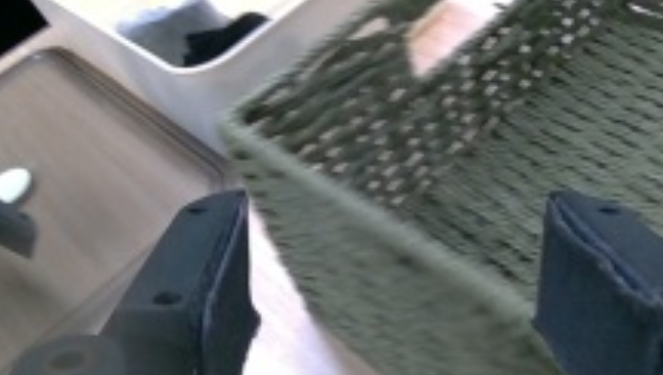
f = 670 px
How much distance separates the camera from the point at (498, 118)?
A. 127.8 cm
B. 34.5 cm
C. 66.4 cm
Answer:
B
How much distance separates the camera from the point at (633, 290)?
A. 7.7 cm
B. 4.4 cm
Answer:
A
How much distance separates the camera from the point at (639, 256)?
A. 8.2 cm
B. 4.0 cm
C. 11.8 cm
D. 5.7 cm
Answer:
A
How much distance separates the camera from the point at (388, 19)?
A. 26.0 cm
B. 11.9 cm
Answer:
A
